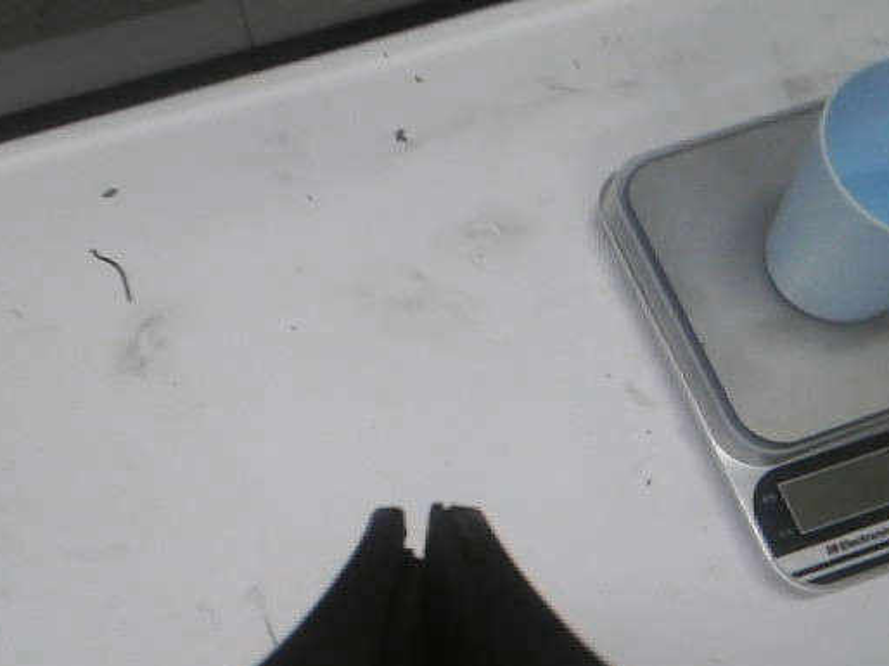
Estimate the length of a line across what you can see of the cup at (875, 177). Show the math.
Actual size ≈ 9.6 cm
Edge pixels: (875, 64), (875, 315)
Size in the image = 315 - 64 = 251 px
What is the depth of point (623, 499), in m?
0.365
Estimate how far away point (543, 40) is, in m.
0.457
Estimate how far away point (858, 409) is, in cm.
34.1
